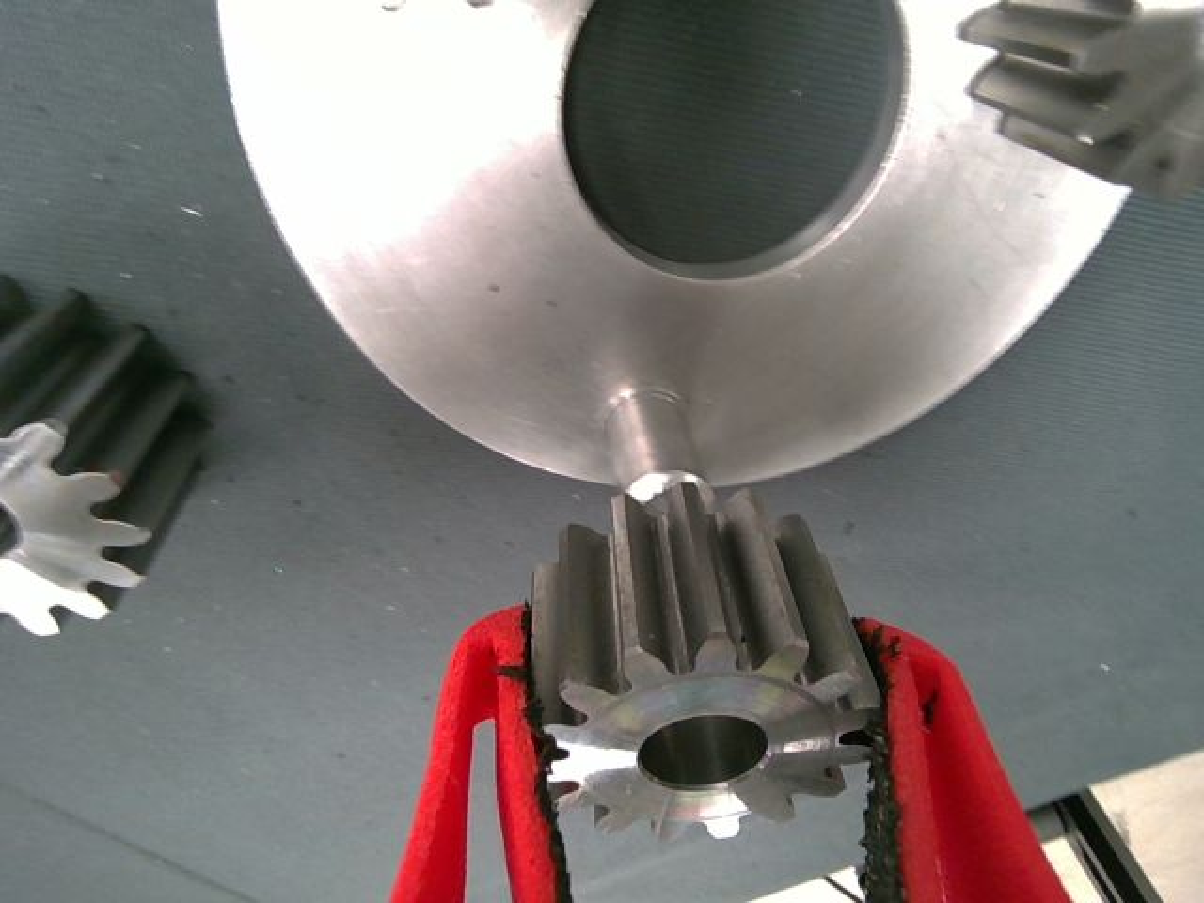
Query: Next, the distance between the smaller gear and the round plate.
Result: 3.0 inches
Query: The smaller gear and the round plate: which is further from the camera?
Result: the round plate
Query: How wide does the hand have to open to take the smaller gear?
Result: 1.4 inches
